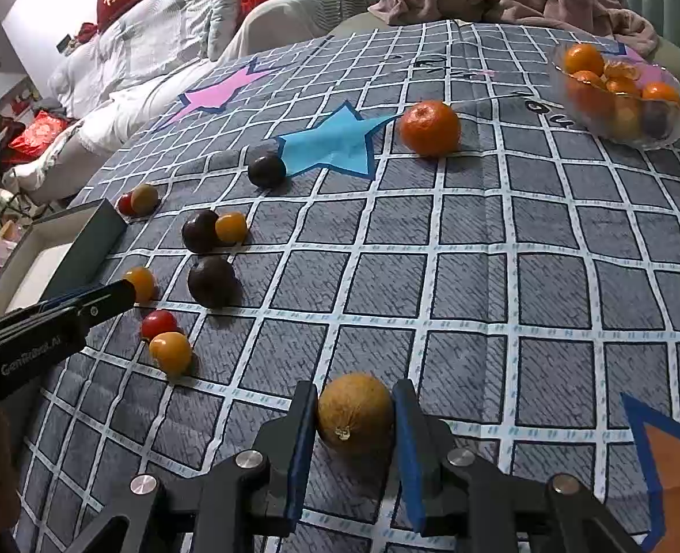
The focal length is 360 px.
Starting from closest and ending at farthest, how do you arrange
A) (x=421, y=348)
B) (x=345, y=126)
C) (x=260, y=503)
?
(x=260, y=503) → (x=421, y=348) → (x=345, y=126)

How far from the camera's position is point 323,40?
1.612 ft

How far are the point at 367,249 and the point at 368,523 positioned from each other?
0.127m

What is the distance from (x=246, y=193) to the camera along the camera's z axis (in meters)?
0.245

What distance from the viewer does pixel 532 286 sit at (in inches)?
5.56

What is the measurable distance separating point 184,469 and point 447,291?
144mm

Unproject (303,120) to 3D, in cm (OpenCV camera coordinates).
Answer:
(-3.4, -14.4, 30.2)

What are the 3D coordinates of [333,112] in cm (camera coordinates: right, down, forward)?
(-0.7, -14.8, 29.7)

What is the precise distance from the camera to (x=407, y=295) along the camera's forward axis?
15.7cm

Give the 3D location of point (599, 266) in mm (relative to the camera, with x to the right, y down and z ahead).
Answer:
(123, -7, 137)

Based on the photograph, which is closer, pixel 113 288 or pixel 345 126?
pixel 113 288

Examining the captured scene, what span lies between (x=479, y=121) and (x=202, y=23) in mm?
1711

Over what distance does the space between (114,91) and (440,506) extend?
2316 mm

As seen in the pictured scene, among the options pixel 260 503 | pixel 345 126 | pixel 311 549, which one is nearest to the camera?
pixel 260 503

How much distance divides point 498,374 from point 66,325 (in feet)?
0.573

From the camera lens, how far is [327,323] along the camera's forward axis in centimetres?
16.0

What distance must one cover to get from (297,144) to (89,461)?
259 mm

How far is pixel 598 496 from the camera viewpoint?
0.081 meters

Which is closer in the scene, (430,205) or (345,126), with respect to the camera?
(430,205)

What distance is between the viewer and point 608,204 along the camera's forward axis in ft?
0.516

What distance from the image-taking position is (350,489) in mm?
111

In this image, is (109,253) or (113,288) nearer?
(113,288)

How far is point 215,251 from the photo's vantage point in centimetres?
21.6
